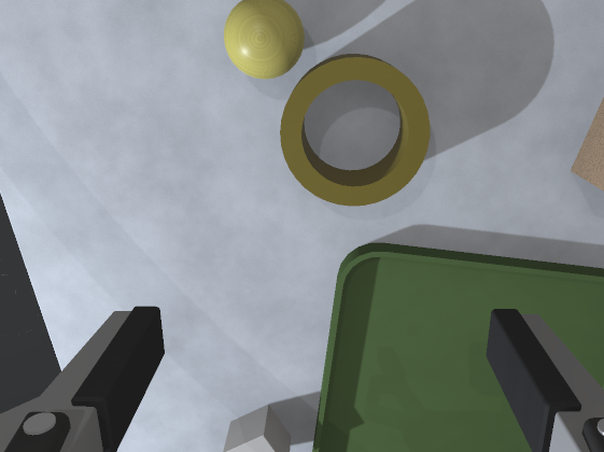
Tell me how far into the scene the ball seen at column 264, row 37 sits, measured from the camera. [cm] The ball seen at column 264, row 37 sits about 36.3 cm away.
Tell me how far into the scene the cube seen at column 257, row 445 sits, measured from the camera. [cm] The cube seen at column 257, row 445 sits about 49.5 cm away.
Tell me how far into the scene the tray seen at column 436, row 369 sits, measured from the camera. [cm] The tray seen at column 436, row 369 sits about 50.6 cm away.
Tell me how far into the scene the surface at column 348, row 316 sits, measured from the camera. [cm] The surface at column 348, row 316 sits about 49.2 cm away.
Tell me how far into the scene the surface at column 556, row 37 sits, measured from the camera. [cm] The surface at column 556, row 37 sits about 40.7 cm away.
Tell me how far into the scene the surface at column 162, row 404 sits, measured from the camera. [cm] The surface at column 162, row 404 sits about 53.7 cm away.
